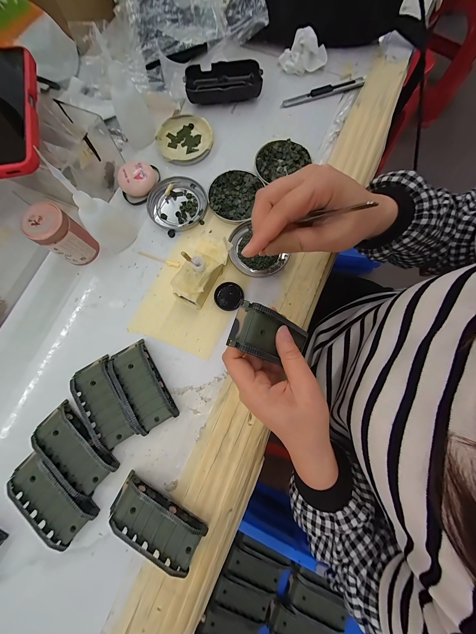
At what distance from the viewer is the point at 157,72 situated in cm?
34.2

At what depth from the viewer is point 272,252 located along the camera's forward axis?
0.194 metres

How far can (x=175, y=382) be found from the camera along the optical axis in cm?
26.2

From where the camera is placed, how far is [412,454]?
0.534 feet

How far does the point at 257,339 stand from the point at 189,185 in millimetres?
251

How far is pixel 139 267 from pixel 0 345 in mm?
192

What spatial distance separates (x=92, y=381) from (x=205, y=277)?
174mm

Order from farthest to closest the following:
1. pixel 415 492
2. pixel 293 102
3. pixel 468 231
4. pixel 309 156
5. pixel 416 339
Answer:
pixel 293 102
pixel 309 156
pixel 468 231
pixel 416 339
pixel 415 492

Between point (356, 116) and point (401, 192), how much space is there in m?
0.200

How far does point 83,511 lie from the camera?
225 mm

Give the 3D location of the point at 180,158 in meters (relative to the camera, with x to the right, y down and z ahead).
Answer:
(-0.082, -0.228, 0.317)

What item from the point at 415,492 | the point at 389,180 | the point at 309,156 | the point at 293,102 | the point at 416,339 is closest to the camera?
the point at 415,492

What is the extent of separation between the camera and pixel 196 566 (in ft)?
0.721

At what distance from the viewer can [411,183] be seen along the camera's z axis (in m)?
0.216

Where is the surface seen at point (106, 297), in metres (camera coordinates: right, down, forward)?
(-0.168, -0.025, 0.283)

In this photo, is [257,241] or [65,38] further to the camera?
[65,38]

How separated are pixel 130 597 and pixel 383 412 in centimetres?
30.6

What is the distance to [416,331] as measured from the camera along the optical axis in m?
0.200

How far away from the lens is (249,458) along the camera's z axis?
241mm

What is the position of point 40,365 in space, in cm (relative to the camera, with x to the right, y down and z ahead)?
(-23.9, 5.9, 26.9)

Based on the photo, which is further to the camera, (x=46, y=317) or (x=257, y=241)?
(x=46, y=317)

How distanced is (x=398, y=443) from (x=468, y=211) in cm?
27.7

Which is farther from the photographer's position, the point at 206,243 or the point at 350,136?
the point at 350,136
